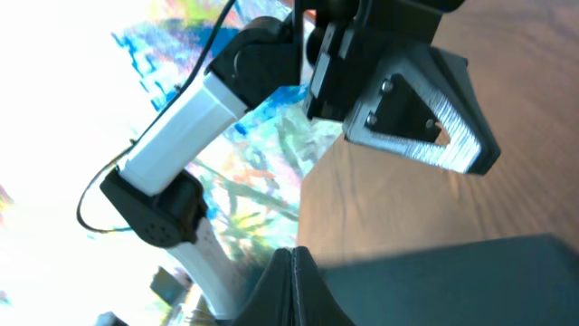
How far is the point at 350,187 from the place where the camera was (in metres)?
0.70

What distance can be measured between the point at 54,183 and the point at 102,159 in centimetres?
28.2

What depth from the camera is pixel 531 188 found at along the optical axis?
1.049 ft

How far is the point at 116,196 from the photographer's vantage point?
0.33m

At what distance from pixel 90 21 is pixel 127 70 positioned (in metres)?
0.17

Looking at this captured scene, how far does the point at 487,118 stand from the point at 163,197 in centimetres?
46.5

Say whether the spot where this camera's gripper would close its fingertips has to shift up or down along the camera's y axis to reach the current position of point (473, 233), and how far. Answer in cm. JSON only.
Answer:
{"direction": "down", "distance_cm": 5.2}

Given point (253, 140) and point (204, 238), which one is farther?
point (253, 140)

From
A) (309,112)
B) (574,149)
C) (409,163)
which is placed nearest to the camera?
(309,112)

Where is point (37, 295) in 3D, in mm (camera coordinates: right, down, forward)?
(-1506, 810, 1759)

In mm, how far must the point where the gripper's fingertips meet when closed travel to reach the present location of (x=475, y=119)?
105

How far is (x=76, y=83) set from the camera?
1025 mm

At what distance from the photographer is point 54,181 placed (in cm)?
127.3

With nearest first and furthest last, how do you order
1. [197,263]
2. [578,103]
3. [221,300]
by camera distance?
[578,103], [197,263], [221,300]

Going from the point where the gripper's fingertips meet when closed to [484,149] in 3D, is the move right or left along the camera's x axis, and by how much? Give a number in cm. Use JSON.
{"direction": "right", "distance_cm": 8.3}

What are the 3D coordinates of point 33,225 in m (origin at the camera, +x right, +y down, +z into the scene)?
(-1.249, 0.312, 1.430)

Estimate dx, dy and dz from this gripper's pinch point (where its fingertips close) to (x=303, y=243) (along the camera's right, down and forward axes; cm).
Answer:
(4.5, 18.1, 68.3)

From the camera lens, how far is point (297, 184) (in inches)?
58.17

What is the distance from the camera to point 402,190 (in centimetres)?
52.1

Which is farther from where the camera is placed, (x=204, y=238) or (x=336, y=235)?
(x=336, y=235)

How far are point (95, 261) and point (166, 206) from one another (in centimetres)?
156.1

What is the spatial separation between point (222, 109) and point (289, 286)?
23.2 cm

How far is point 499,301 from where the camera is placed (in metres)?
0.29

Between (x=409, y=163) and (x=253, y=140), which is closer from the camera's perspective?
(x=409, y=163)

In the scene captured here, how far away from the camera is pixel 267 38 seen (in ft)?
0.78

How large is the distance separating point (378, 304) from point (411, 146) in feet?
1.17

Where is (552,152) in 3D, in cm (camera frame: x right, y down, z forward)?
(29.2, -1.0, 32.0)
